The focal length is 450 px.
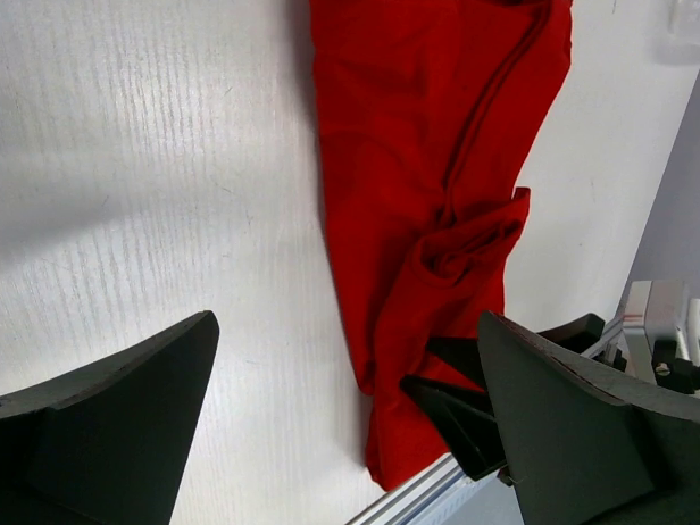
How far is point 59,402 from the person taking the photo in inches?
3.06

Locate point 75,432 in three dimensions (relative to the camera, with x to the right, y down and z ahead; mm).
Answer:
(-47, 29, 76)

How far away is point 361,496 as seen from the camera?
38.5 centimetres

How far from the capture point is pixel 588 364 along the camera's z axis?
0.100m

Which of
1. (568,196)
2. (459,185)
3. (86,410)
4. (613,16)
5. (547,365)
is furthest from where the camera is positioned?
(568,196)

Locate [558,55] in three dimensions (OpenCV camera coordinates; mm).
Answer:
(128, -129, 287)

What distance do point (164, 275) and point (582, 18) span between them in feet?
1.160

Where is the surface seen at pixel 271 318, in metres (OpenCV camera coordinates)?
(-0.045, 0.030, 0.246)

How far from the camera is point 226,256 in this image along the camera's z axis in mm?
214

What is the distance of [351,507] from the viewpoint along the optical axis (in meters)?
0.380

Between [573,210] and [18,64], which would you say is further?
[573,210]

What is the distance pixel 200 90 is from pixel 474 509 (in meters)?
0.598

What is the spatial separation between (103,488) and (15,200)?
0.386 feet

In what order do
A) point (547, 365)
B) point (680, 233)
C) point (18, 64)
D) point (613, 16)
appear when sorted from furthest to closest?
point (680, 233), point (613, 16), point (18, 64), point (547, 365)

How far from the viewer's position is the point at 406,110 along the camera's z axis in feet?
0.726

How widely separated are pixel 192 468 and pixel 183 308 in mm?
102

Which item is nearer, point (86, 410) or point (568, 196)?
point (86, 410)

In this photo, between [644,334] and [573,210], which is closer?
[644,334]

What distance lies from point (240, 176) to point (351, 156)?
56 millimetres

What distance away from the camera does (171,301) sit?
205mm

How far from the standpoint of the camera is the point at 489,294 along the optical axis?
1.228 feet

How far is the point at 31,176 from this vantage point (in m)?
0.156

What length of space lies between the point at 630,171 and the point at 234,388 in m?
0.509
